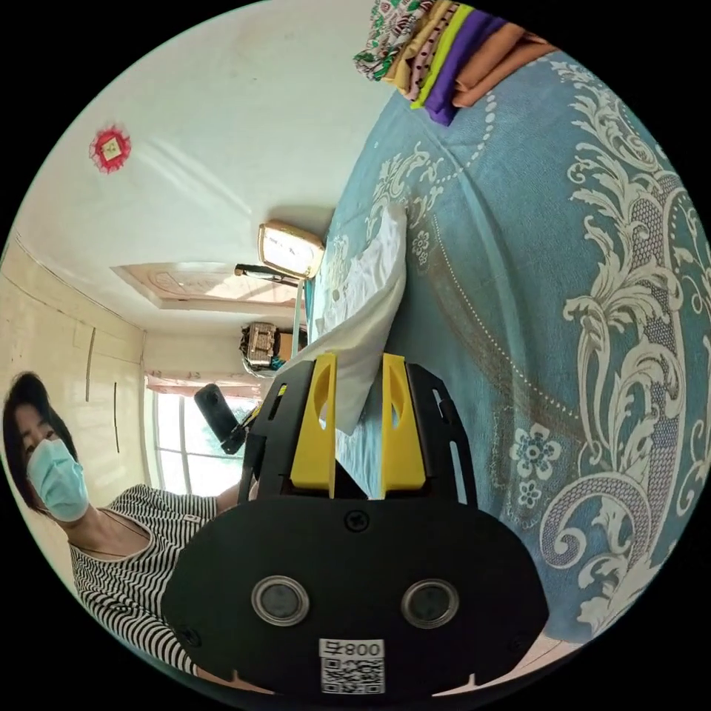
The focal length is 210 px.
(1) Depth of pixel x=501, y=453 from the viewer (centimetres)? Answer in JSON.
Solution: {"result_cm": 11.9}
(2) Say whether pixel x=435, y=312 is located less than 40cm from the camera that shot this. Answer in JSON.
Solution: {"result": true}
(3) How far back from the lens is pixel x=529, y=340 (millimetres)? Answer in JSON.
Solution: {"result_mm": 109}
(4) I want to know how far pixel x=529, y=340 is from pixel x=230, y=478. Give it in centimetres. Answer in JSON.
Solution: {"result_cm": 391.3}
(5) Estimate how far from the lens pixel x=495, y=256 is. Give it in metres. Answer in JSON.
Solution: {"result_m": 0.132}
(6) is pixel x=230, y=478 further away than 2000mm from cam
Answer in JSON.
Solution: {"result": true}
